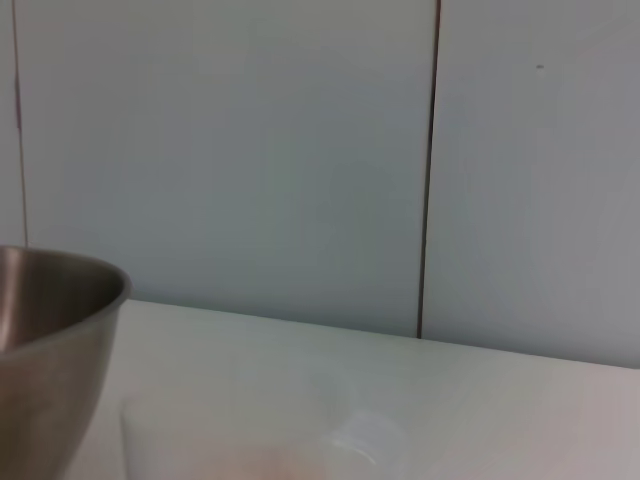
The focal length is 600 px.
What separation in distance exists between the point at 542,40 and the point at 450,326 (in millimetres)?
223

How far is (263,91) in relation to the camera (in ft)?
1.643

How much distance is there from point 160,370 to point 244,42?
0.269 meters

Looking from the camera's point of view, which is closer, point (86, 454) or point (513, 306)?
point (86, 454)

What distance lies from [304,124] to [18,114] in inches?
11.27

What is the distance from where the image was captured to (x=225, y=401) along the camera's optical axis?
362 mm

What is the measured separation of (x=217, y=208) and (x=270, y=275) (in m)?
0.075

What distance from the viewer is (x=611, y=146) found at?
428 millimetres

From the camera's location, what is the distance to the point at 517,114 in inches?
17.43

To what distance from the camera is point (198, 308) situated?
0.555 m

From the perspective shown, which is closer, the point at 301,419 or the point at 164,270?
the point at 301,419

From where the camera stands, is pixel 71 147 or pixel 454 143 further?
pixel 71 147

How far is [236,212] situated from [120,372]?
0.178m

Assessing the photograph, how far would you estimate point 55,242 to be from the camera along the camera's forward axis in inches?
23.30

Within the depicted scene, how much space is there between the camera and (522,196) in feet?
1.483

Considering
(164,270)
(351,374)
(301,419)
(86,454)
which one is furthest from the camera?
(164,270)

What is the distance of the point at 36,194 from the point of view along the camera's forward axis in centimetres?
58.9

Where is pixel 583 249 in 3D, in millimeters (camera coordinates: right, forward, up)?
(187, 446, -6)

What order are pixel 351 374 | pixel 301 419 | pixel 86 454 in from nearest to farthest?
pixel 86 454
pixel 301 419
pixel 351 374

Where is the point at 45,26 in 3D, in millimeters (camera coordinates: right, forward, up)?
(-255, 554, 195)

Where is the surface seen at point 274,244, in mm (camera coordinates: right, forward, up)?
(-45, 522, -3)

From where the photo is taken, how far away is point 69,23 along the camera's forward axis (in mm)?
545

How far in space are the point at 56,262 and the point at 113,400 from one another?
0.111 m
